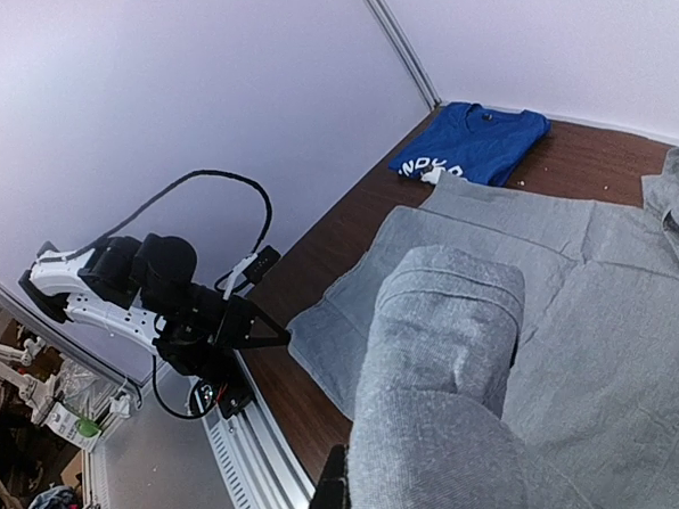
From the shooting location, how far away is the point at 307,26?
711mm

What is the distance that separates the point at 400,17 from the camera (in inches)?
29.68

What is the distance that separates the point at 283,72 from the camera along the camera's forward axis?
722 mm

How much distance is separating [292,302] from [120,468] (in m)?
0.54

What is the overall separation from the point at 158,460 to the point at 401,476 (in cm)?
72.7

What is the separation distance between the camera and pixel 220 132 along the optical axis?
70.3 centimetres

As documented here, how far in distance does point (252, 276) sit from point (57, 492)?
1.26m

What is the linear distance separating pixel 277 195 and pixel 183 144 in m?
0.23

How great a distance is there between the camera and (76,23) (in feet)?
1.62

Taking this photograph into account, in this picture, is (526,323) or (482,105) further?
(482,105)

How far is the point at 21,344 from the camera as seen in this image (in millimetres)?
1009

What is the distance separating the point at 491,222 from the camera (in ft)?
1.78

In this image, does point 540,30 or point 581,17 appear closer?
point 581,17

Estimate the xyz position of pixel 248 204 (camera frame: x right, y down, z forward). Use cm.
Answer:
(-18.7, -10.3, 77.9)

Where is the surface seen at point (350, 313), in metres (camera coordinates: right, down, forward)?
(0.016, 0.090, 0.586)

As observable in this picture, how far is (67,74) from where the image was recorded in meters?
0.52

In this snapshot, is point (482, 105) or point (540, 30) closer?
point (540, 30)

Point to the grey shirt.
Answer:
(434,418)
